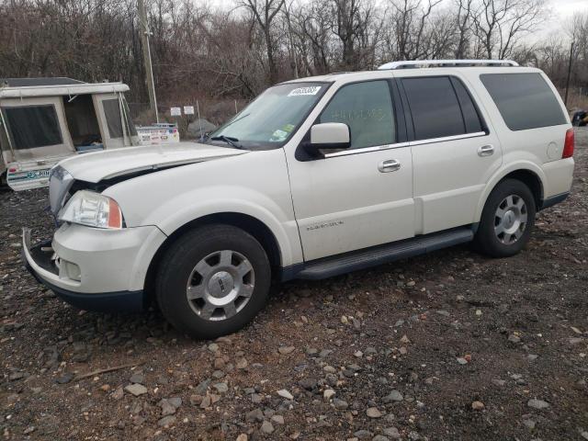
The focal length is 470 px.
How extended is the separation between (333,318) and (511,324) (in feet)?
4.31

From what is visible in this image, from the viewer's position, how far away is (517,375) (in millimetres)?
2857

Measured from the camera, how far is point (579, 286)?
405 centimetres

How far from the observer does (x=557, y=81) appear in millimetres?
52438

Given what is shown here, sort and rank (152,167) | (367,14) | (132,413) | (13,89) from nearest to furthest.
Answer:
(132,413) < (152,167) < (13,89) < (367,14)

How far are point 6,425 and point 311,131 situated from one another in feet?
8.47

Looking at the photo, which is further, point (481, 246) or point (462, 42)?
point (462, 42)

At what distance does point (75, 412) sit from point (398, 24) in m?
42.7

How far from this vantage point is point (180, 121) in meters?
26.7

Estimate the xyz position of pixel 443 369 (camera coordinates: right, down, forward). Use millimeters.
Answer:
(939, 939, 2951)

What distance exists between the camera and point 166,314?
3145 millimetres

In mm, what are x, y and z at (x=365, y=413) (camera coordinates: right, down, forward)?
(394, 1070, 2596)

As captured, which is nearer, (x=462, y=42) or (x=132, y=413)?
(x=132, y=413)

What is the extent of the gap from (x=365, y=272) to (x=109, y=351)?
237cm

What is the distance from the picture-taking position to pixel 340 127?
11.0 feet

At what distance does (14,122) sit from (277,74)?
27312mm

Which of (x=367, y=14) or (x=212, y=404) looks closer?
(x=212, y=404)

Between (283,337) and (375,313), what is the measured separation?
0.79 metres

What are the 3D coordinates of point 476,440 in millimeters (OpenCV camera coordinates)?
(912, 1100, 2346)

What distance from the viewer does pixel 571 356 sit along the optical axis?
3.03m

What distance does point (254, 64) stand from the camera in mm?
33750

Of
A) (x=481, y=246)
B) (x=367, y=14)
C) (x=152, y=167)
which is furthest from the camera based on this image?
(x=367, y=14)

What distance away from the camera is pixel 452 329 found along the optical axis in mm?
3438
